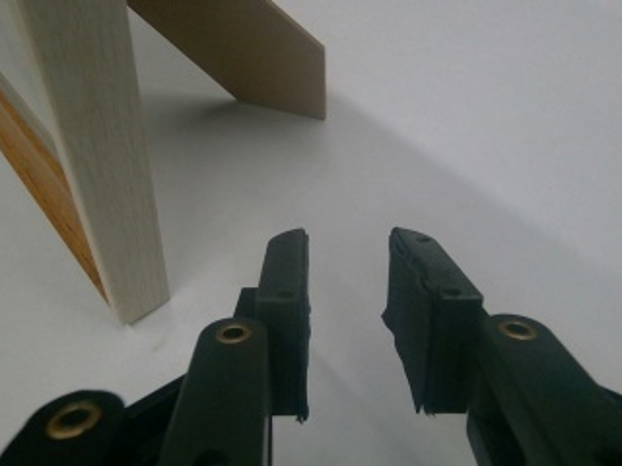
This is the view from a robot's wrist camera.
is the back stand near (241, 53) closer than 0.4 meters to the camera
(Y/N)
Answer:
Y
Tell me how far into the scene the spot at (35, 303) sits, measured from the camera. Answer in m.
Answer:
About 0.153 meters
Report the depth value at the spot at (358, 146). Answer in m.
Answer:
About 0.195 meters
How far is the spot at (560, 336) from where the picture was taken? Answer in m.
Answer:
About 0.141 meters
How far is the spot at (416, 245) from me, looking through this camera? Answer in m.
Answer:
About 0.093 meters
